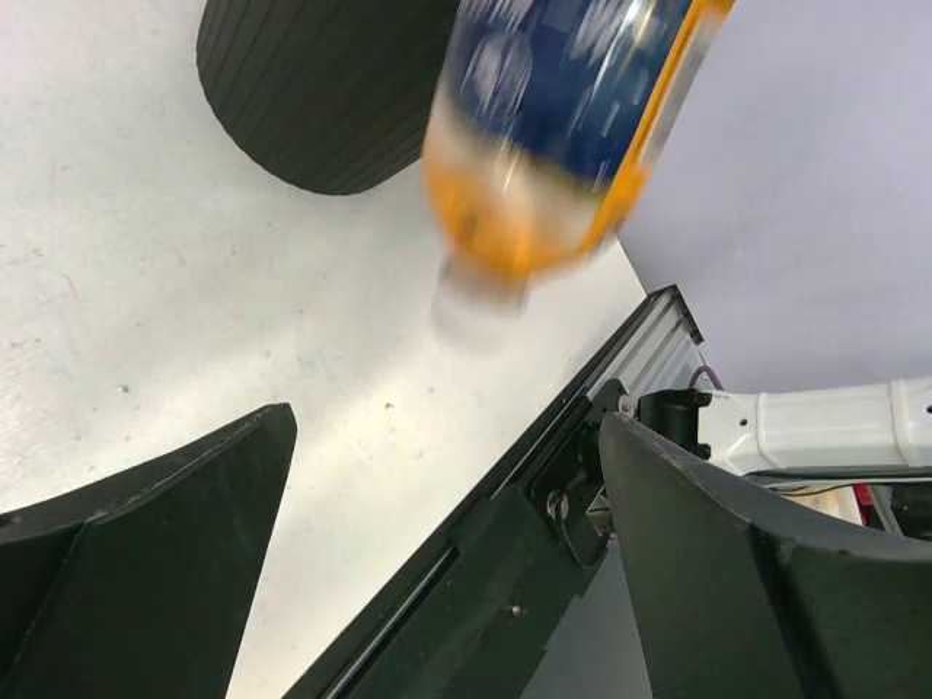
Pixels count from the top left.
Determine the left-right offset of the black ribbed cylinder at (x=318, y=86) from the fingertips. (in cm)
Around 8.6 cm left.
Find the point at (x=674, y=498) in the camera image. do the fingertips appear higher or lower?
The fingertips are higher in the camera image.
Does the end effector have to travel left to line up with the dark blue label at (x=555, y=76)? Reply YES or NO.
NO
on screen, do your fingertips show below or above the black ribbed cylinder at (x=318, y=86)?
The fingertips appear below the black ribbed cylinder at (x=318, y=86) in the image.
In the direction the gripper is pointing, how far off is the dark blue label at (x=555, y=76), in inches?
Roughly 2.2 in.
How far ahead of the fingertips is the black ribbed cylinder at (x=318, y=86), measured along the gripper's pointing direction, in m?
0.258 m from the fingertips.
